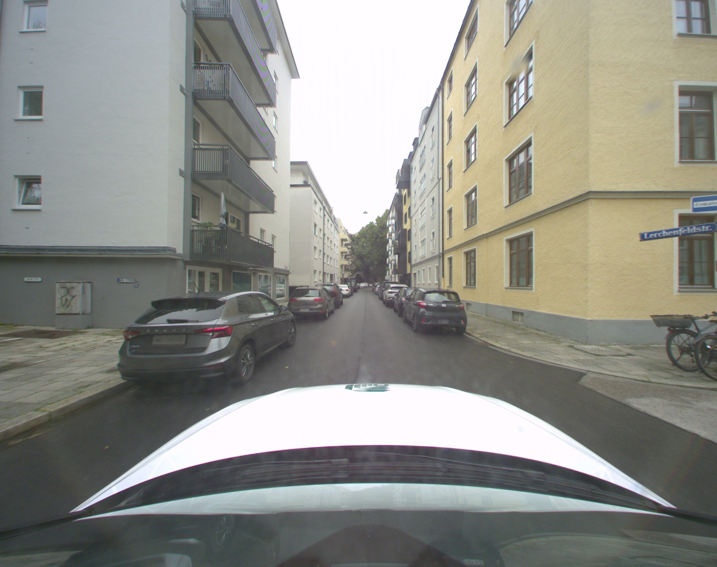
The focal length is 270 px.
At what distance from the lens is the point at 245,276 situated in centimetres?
1429

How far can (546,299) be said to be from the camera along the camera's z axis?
8665 millimetres

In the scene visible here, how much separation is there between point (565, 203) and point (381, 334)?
653 cm

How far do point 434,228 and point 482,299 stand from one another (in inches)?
420

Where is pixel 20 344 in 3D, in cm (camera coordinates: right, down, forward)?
(-809, 146, 634)

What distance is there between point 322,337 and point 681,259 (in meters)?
10.5

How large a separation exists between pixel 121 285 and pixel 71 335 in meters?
1.70

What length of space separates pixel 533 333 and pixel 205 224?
468 inches

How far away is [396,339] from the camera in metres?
7.76

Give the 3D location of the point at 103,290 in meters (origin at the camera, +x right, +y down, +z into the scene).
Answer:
(-8.06, 0.28, 8.31)

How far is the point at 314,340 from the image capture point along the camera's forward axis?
7.43 meters

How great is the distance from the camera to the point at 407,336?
325 inches

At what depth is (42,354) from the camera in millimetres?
5552

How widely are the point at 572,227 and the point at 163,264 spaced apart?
1217 centimetres

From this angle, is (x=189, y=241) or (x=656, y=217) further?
(x=189, y=241)

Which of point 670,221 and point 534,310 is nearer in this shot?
point 670,221

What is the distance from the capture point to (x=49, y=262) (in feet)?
27.2

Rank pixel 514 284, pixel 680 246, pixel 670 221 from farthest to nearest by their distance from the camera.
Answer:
pixel 514 284 > pixel 680 246 > pixel 670 221

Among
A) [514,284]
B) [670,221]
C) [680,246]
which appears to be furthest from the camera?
[514,284]

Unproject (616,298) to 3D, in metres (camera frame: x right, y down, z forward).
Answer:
(6.64, 0.41, 7.04)

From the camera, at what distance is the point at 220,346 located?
12.5ft

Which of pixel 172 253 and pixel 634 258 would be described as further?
pixel 172 253

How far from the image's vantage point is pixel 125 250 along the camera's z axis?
27.2 feet
